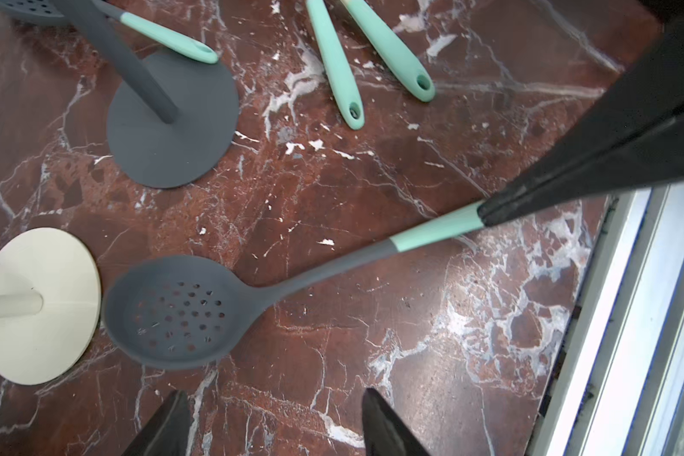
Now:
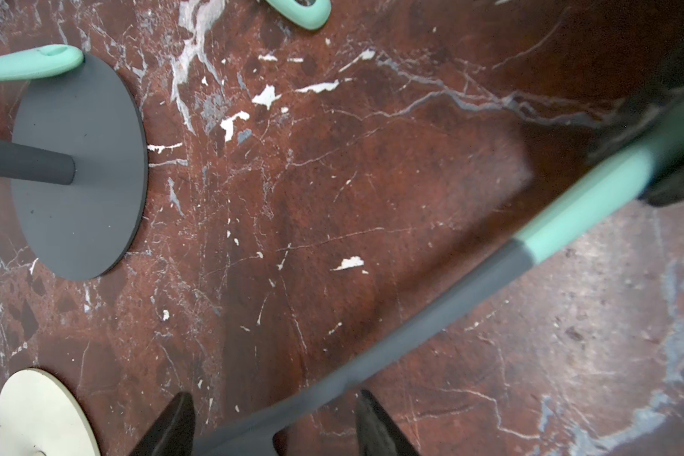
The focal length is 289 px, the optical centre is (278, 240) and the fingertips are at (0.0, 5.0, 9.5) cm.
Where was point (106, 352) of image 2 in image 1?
[141, 239]
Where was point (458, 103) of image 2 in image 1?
[398, 193]
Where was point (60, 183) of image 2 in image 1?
[162, 119]
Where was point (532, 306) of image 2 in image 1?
[397, 288]
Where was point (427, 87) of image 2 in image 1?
[389, 180]
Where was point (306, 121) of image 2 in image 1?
[332, 166]
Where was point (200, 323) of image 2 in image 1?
[225, 244]
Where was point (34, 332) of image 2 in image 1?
[75, 205]
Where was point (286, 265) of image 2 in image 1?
[293, 230]
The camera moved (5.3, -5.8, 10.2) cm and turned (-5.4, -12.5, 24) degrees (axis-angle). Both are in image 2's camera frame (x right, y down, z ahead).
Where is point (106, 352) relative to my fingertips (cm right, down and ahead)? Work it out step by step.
Match in image 1: (141, 239)
Lens distortion: small
Corrected for the turn = (141, 239) rotated by (5.4, 12.5, -24) degrees = (216, 253)
Parallax in x = 216 - 106 = 110 px
Pixels from centre = 216 - 278 = -62 px
Depth = (focal length * move right - pixels from centre * move ahead) / parallax = (289 * 5.3 - (-62) * 10.2) / 110 = (1531.7 - (-632.4)) / 110 = 2164.1 / 110 = 19.7 cm
Right of the camera ≈ -11.8 cm
Down from the camera ≈ 7.1 cm
Offset = (right, down, depth) - fingertips = (-11.8, 7.1, 19.7) - (0.0, 5.0, 9.5) = (-11.8, 2.1, 10.2) cm
Would closing now pinch that exact spot? no
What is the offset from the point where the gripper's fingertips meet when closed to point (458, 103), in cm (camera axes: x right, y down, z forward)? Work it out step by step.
Match in image 1: (398, 193)
Lens distortion: small, but non-square pixels can throw off triangulation
Estimated depth ≈ 10.8 cm
Right of the camera ≈ 6.7 cm
Down from the camera ≈ -4.8 cm
Offset = (right, down, depth) - fingertips = (6.7, -4.8, 10.8) - (0.0, 5.0, 9.5) = (6.7, -9.8, 1.3) cm
Would closing now pinch that exact spot? no
